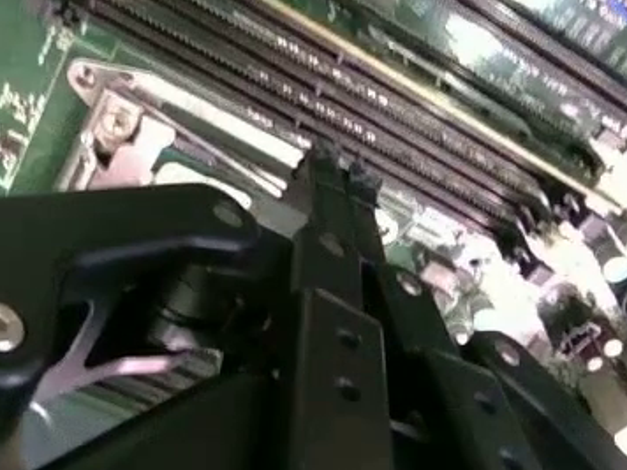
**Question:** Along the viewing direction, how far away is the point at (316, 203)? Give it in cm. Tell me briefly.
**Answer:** 13.5 cm or so.

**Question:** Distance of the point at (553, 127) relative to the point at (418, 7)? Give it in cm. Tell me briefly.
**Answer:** approx 5.0 cm

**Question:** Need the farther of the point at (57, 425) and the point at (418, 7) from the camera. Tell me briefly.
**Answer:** I'd go with the point at (57, 425).

